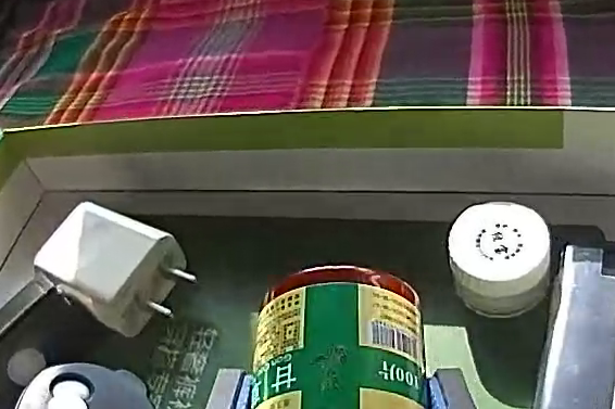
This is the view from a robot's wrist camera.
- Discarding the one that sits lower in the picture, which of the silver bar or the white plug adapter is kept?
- the white plug adapter
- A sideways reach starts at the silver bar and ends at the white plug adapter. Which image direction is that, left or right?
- left
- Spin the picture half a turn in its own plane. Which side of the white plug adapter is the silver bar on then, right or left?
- left
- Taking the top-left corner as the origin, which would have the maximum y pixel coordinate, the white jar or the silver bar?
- the silver bar
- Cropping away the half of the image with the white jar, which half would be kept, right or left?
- left
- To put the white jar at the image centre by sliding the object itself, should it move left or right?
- left
